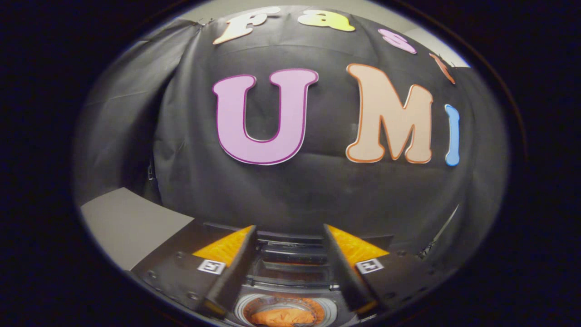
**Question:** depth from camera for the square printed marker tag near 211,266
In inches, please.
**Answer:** 2.3 inches or so.

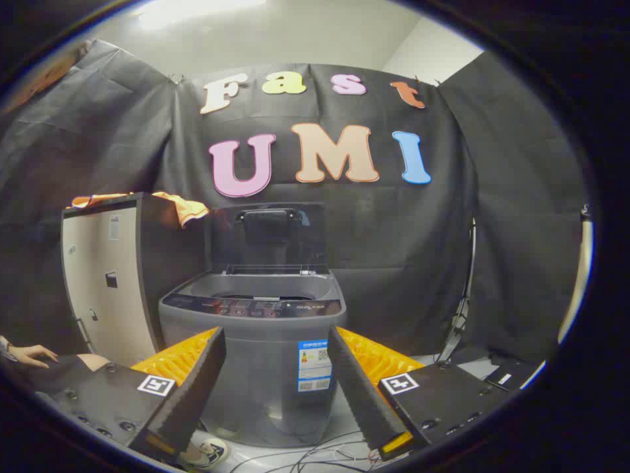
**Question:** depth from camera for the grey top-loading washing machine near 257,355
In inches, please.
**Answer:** 13.0 inches or so.

